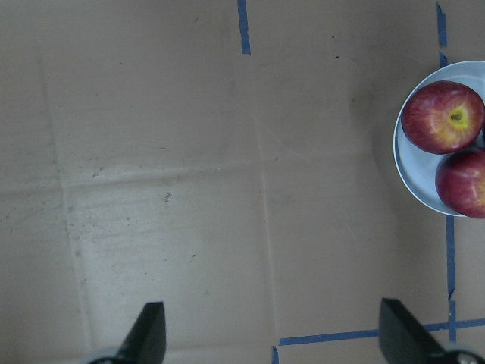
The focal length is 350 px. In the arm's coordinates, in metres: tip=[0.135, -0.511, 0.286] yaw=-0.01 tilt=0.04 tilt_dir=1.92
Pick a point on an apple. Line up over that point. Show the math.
Apple: at (443, 115)
Where the gripper would land: (258, 216)
Offset right in the image ~ 0.190 m
Offset up in the image ~ 0.113 m
Image right, in the arm's axes = (cos(yaw), sin(yaw)) = (cos(-0.01), sin(-0.01)) = (1.000, -0.010)
Image up, in the arm's axes = (-sin(yaw), cos(yaw)) = (0.010, 1.000)
Move = offset right * image right + offset up * image up = 0.190 * (1.000, -0.010) + 0.113 * (0.010, 1.000) = (0.191, 0.111) m
New position = tip + move = (0.135, -0.511) + (0.191, 0.111) = (0.326, -0.400) m
Length of the move = sqrt(0.191**2 + 0.111**2) = 0.221 m
Lined up before the move (within 0.02 m)? 0.221 >= 0.02, so no
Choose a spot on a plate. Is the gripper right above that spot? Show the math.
Plate: at (417, 164)
Where the gripper would land: (258, 216)
Offset right in the image ~ 0.193 m
Offset up in the image ~ 0.062 m
Image right, in the arm's axes = (cos(yaw), sin(yaw)) = (cos(-0.01), sin(-0.01)) = (1.000, -0.010)
Image up, in the arm's axes = (-sin(yaw), cos(yaw)) = (0.010, 1.000)
Move = offset right * image right + offset up * image up = 0.193 * (1.000, -0.010) + 0.062 * (0.010, 1.000) = (0.194, 0.060) m
New position = tip + move = (0.135, -0.511) + (0.194, 0.060) = (0.329, -0.451) m
Length of the move = sqrt(0.194**2 + 0.060**2) = 0.203 m
Lined up (within 0.02 m)? 0.203 >= 0.02, so no
